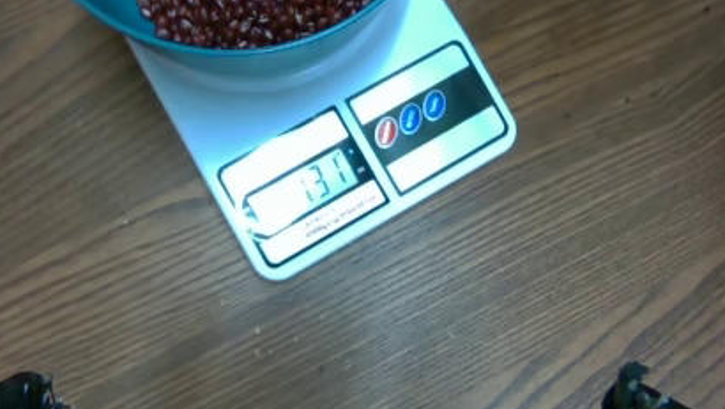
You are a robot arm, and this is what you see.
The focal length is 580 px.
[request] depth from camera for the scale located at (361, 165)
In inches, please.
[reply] 11.4in.
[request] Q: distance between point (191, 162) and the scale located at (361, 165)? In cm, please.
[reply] 9.0cm.
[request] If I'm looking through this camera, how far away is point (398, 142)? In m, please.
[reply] 0.292m.
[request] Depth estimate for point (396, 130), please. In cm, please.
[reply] 29.2cm.
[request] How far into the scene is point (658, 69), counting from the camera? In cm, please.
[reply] 32.9cm.
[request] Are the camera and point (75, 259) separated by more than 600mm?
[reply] No.
